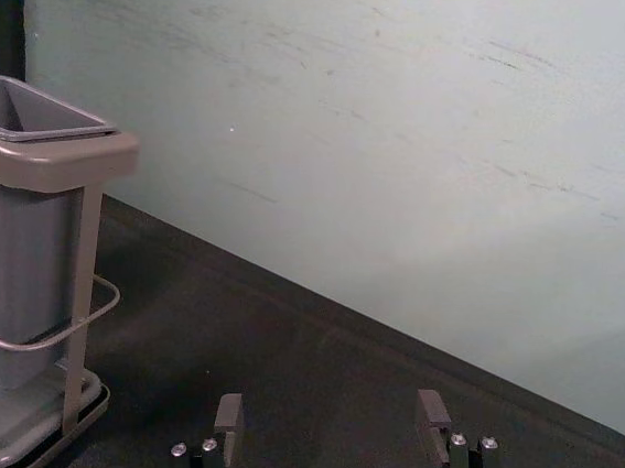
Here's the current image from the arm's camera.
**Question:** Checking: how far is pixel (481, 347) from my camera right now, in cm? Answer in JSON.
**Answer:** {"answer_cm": 75}

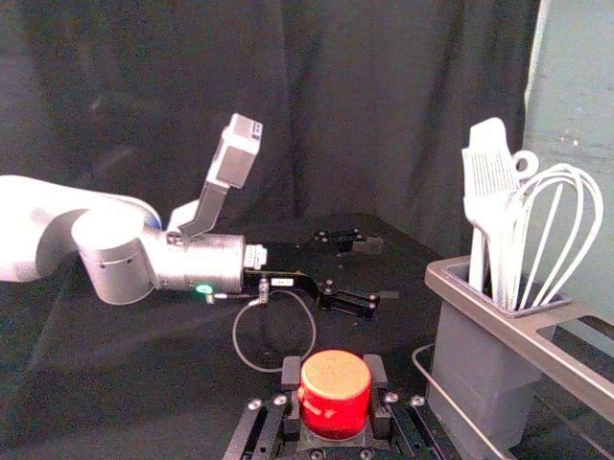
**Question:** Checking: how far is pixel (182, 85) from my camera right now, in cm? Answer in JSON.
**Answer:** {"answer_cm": 68}

